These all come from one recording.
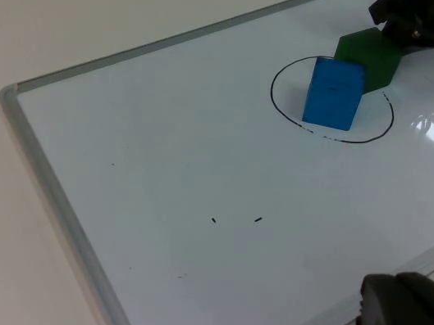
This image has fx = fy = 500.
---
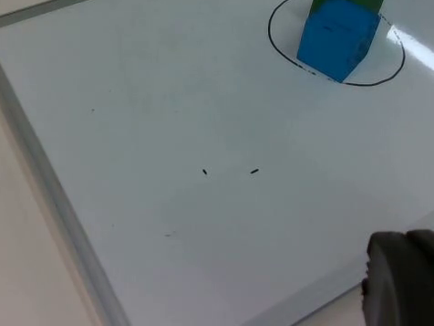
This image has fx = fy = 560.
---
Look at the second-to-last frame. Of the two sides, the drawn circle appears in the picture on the right.
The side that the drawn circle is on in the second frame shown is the right.
